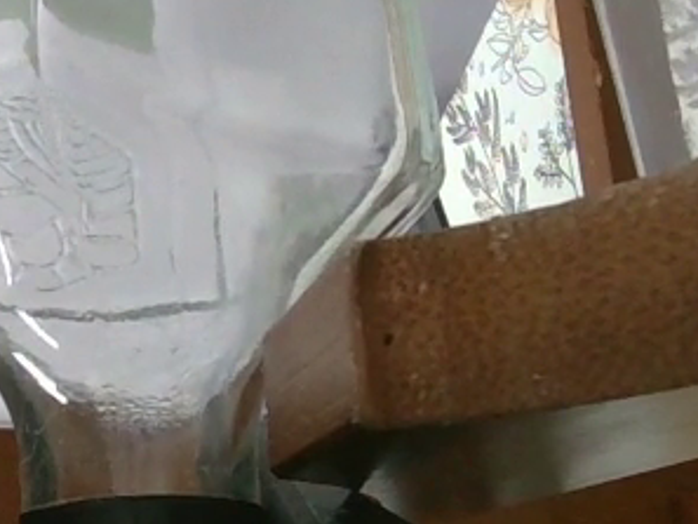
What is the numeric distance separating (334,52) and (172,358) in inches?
1.74

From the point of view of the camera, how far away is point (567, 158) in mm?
353

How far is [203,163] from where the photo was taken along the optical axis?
0.400 ft

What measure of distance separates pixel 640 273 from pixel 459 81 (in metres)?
0.394

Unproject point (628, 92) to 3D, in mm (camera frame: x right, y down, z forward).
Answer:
(61, -38, 254)

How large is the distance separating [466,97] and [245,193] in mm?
309

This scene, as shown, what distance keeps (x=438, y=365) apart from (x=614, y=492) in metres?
0.145

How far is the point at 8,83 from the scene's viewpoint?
4.56 inches

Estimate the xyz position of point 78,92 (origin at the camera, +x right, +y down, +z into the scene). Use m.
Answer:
(-0.032, -0.020, 0.118)

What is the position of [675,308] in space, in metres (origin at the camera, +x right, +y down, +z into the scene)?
(0.020, 0.003, 0.073)

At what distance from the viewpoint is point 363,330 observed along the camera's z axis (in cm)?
7.9

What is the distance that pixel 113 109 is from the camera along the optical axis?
0.391 feet

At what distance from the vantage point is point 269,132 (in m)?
0.126

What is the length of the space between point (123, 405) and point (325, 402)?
39 millimetres

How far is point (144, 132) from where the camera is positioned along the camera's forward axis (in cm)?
12.0

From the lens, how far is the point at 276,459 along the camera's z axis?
0.340 feet

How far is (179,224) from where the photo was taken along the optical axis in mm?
120

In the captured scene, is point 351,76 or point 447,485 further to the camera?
point 351,76

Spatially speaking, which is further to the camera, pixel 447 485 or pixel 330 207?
pixel 330 207

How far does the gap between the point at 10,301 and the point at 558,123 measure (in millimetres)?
270
